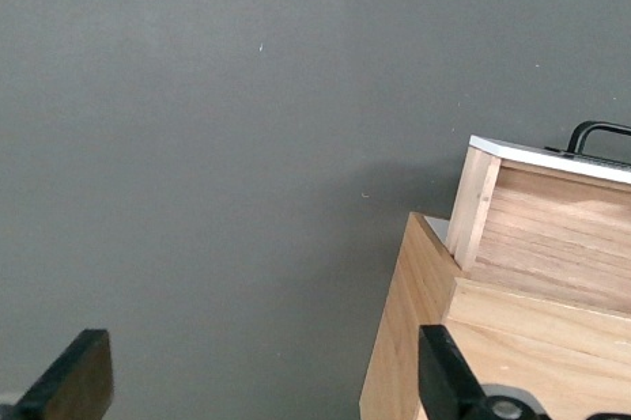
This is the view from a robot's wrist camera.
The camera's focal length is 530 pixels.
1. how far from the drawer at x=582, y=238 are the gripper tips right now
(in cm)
roughly 41.5 cm
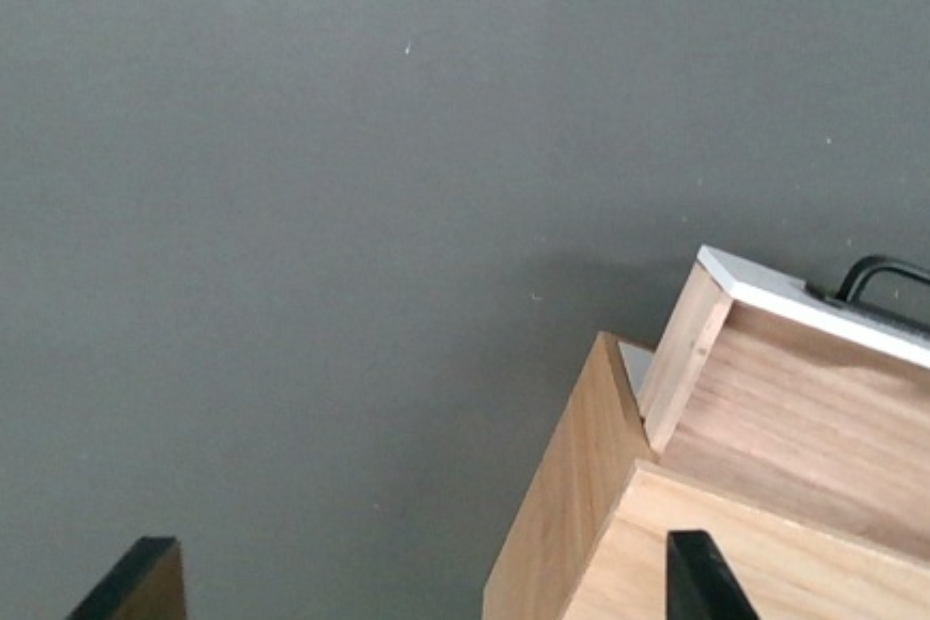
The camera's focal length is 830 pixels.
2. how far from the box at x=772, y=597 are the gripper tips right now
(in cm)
roughly 35.3 cm
